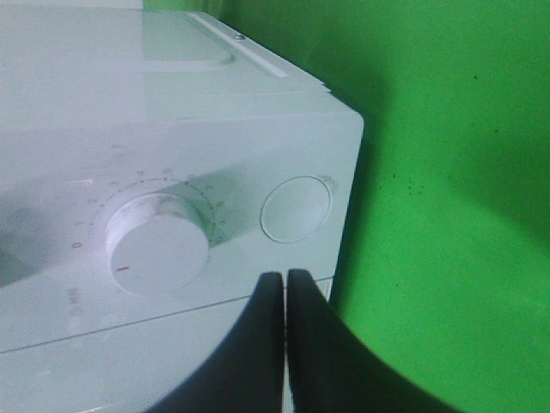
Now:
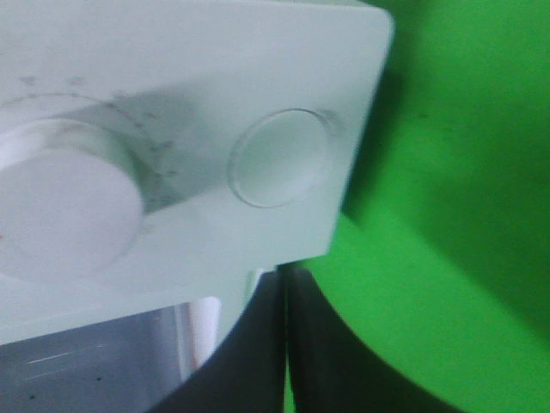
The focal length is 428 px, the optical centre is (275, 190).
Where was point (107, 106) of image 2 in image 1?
[184, 183]
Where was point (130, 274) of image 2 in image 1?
[193, 292]
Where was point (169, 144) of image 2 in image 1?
[220, 203]
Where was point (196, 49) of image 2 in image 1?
[238, 146]
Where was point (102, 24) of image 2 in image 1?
[184, 138]
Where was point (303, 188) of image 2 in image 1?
[312, 229]
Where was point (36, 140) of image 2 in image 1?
[147, 208]
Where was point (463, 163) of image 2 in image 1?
[420, 209]
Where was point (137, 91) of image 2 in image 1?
[202, 174]
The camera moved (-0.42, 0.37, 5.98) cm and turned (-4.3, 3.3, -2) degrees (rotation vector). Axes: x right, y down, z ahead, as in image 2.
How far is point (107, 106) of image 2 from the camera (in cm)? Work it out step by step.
In image 1: (184, 183)
Lens distortion: small
Without the rotation = (184, 183) rotated by (4.3, -3.3, 2) degrees = (158, 147)
Shift in x = 158 - 107 = 51 px
Pixels from centre = 158 - 275 = -117 px
Depth = (focal length * move right - pixels from centre * move ahead) / shift = (428 * (-0.42) - (-117) * 5.98) / 51 = (-179.76 - (-699.66)) / 51 = 519.9 / 51 = 10.2 cm
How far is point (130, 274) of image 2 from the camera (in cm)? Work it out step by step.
In image 1: (193, 292)
Lens distortion: small
Without the rotation = (193, 292) rotated by (4.3, -3.3, 2) degrees = (166, 256)
Shift in x = 166 - 130 = 36 px
Pixels from centre = 166 - 275 = -109 px
Depth = (focal length * move right - pixels from centre * move ahead) / shift = (428 * (-0.42) - (-109) * 5.98) / 36 = (-179.76 - (-651.82)) / 36 = 472.06 / 36 = 13.1 cm
